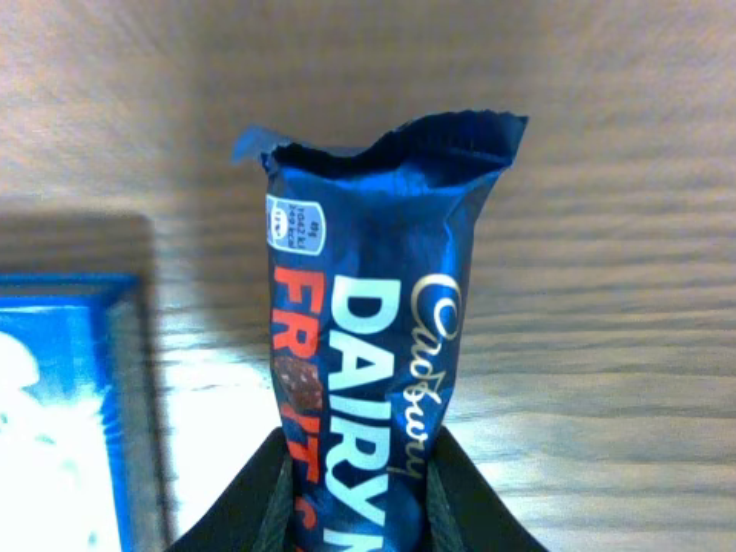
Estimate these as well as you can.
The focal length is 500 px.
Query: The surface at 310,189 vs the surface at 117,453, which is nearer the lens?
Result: Should be the surface at 310,189.
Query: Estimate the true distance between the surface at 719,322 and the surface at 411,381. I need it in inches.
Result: 3.6 in
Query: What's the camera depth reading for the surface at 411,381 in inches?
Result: Estimated at 2.8 in.
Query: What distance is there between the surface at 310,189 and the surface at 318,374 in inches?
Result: The distance is about 1.1 in.
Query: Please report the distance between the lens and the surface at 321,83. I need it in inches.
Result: Depth: 4.0 in.
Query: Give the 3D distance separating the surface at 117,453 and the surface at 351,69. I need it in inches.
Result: That's roughly 3.5 in.
